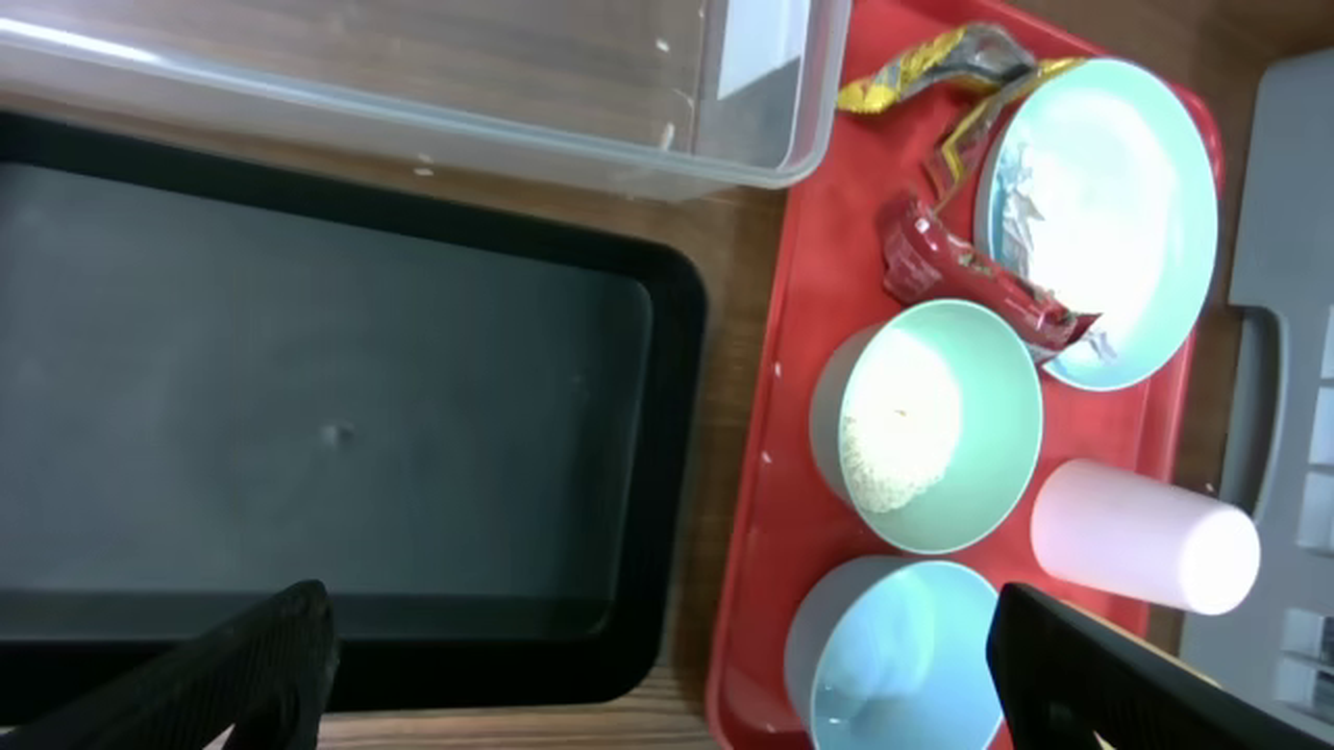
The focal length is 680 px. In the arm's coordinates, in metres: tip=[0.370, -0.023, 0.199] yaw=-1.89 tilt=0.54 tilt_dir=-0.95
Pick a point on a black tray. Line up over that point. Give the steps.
Black tray: pixel (349, 378)
Where the gripper would land: (505, 441)
Offset right in the picture: about -0.061 m
Offset up in the picture: about 0.027 m
Picture right, in the arm's axes = (cos(yaw), sin(yaw)) = (cos(-1.89), sin(-1.89)) = (-0.314, -0.949)
Picture up, in the arm's axes = (-sin(yaw), cos(yaw)) = (0.949, -0.314)
Move = offset right * picture right + offset up * picture up = -0.061 * (-0.314, -0.949) + 0.027 * (0.949, -0.314) = (0.045, 0.049) m
Target = tip + move = (0.370, -0.023) + (0.045, 0.049) = (0.415, 0.026) m
Distance to move = sqrt(0.045^2 + 0.049^2) = 0.067 m
Lined up before the move (within 0.02 m)? 0.067 >= 0.02, so no
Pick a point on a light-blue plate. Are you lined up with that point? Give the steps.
Light-blue plate: pixel (1099, 157)
Where the gripper would land: (505, 441)
Offset right in the picture: about 0.330 m
Offset up in the picture: about 0.152 m
Picture right, in the arm's axes = (cos(yaw), sin(yaw)) = (cos(-1.89), sin(-1.89)) = (-0.314, -0.949)
Picture up, in the arm's axes = (-sin(yaw), cos(yaw)) = (0.949, -0.314)
Move = offset right * picture right + offset up * picture up = 0.330 * (-0.314, -0.949) + 0.152 * (0.949, -0.314) = (0.041, -0.361) m
Target = tip + move = (0.370, -0.023) + (0.041, -0.361) = (0.411, -0.384) m
Distance to move = sqrt(0.041^2 + (-0.361)^2) = 0.363 m
Lined up (within 0.02 m)? 0.363 >= 0.02, so no
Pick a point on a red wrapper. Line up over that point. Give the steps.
Red wrapper: pixel (939, 269)
Where the gripper would land: (505, 441)
Offset right in the picture: about 0.201 m
Offset up in the picture: about 0.079 m
Picture right, in the arm's axes = (cos(yaw), sin(yaw)) = (cos(-1.89), sin(-1.89)) = (-0.314, -0.949)
Picture up, in the arm's axes = (-sin(yaw), cos(yaw)) = (0.949, -0.314)
Move = offset right * picture right + offset up * picture up = 0.201 * (-0.314, -0.949) + 0.079 * (0.949, -0.314) = (0.012, -0.216) m
Target = tip + move = (0.370, -0.023) + (0.012, -0.216) = (0.382, -0.239) m
Distance to move = sqrt(0.012^2 + (-0.216)^2) = 0.216 m
Lined up before the move (within 0.02 m)? 0.216 >= 0.02, so no
